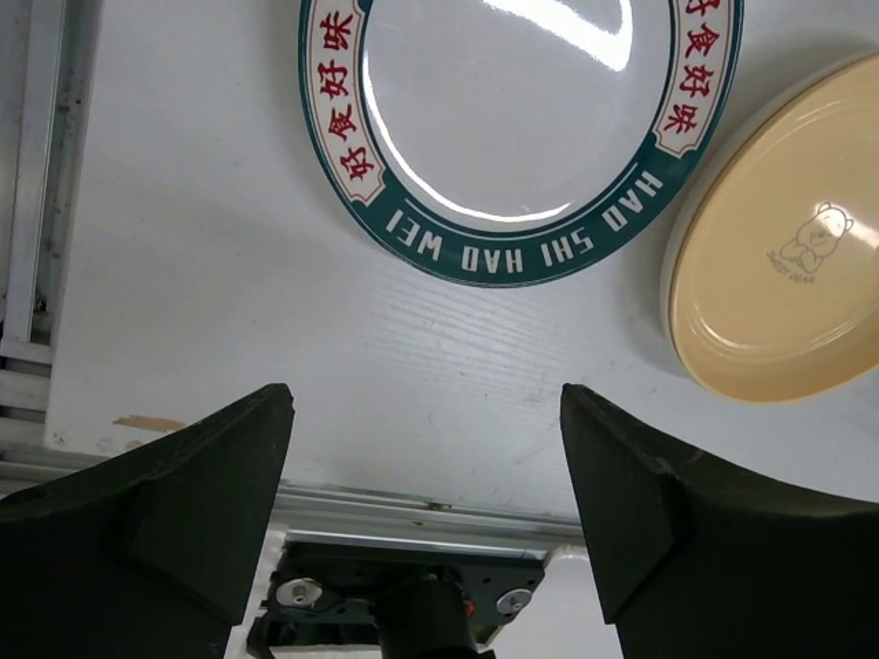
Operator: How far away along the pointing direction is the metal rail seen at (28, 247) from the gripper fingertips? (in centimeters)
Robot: 9 centimeters
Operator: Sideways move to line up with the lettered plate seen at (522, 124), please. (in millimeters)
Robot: Right by 40 millimeters
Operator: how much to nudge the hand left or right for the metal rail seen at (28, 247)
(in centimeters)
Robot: Left by 17 centimeters
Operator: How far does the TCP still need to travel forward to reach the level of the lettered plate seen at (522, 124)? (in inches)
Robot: 5 inches
